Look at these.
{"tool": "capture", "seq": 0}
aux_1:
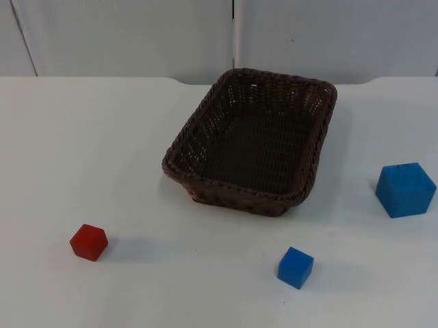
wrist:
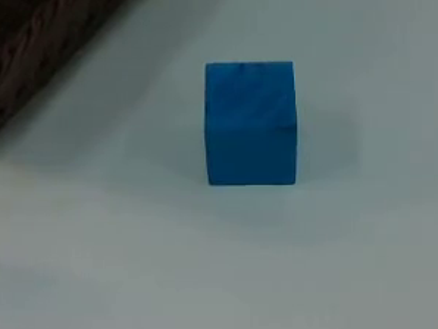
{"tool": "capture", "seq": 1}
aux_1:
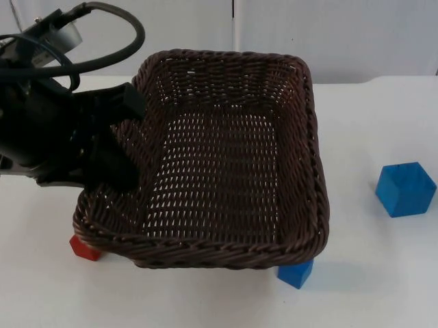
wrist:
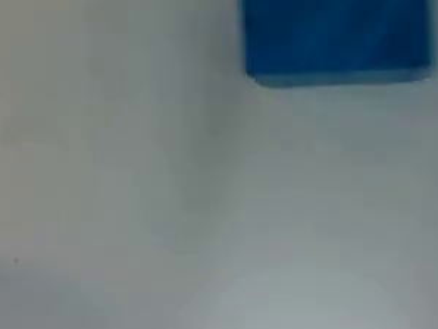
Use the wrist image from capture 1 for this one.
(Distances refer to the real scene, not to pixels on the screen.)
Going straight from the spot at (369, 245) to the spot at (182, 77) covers 8.0 cm.
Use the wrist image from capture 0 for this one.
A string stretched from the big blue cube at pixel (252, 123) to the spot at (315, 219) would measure 6.6 cm.
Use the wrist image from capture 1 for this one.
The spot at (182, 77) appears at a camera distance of 28.9 cm.
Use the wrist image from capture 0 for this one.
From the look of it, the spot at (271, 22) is 59.7 cm from the camera.
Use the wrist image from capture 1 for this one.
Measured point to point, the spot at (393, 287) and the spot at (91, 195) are 10.1 cm apart.
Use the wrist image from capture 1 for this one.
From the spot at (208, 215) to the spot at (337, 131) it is 4.9 cm.
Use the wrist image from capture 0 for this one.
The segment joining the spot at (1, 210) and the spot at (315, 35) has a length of 23.2 cm.
